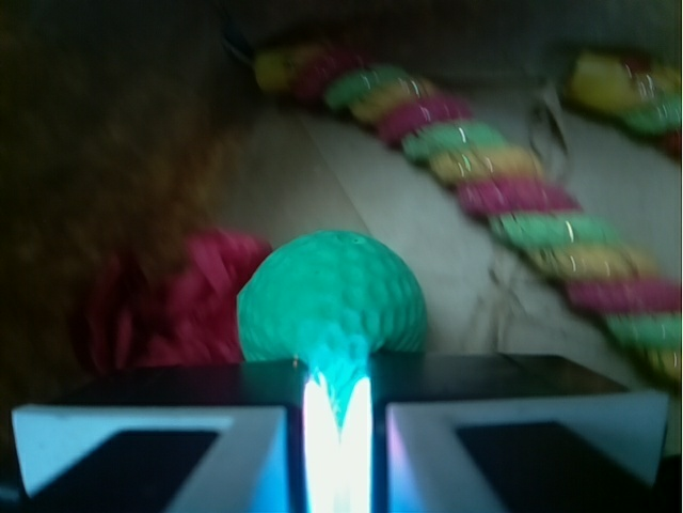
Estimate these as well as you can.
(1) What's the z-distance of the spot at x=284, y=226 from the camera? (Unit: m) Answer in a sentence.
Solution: In this image, the depth of the spot at x=284, y=226 is roughly 0.103 m.
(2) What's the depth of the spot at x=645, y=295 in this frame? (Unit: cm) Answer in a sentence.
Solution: The z-distance from the camera to the spot at x=645, y=295 is 6.4 cm.
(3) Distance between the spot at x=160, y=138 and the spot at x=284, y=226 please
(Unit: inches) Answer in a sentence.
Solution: The straight-line distance between the spot at x=160, y=138 and the spot at x=284, y=226 is 1.6 in.
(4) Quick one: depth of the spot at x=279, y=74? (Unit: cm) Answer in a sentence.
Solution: In this image, the depth of the spot at x=279, y=74 is roughly 9.5 cm.
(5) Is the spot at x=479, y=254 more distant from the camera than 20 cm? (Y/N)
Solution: N
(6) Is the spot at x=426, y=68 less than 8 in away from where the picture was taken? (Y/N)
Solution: Y
